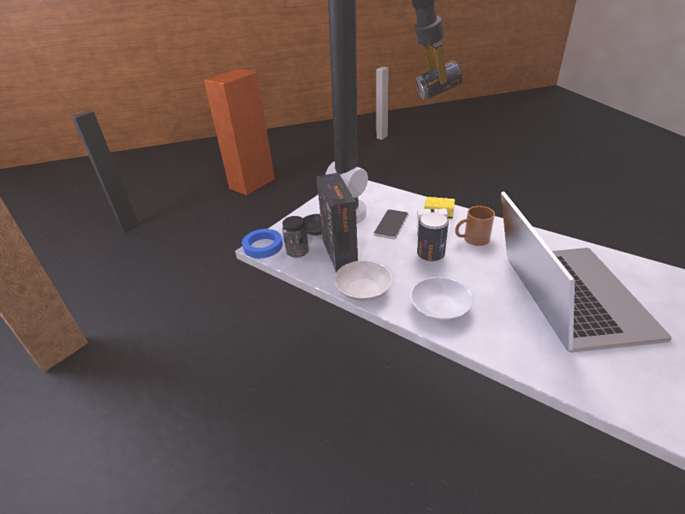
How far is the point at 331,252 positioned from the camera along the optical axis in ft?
3.654

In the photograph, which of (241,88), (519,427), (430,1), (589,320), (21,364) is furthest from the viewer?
(241,88)

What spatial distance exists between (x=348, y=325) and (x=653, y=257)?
1.614 metres

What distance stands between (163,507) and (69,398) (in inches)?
26.11

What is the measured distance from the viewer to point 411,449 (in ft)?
4.838

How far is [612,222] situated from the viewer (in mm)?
2482

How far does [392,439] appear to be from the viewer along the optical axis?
1508 millimetres

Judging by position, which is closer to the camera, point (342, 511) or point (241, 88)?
point (342, 511)

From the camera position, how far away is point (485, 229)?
114.5 centimetres

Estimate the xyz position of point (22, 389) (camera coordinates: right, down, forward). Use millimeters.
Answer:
(-1302, 539, 1764)

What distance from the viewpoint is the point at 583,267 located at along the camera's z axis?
3.490 ft

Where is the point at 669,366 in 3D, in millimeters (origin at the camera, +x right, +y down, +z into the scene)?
(631, 211, 837)

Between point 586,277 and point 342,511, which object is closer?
point 586,277

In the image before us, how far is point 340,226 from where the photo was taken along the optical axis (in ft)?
3.382

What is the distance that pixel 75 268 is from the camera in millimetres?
2405

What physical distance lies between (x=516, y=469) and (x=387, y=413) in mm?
455

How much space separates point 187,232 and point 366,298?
1943mm

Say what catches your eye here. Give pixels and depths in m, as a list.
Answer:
- mug (477, 227): 1.144 m
- jar (295, 236): 1.131 m
- bowl (363, 280): 1.082 m
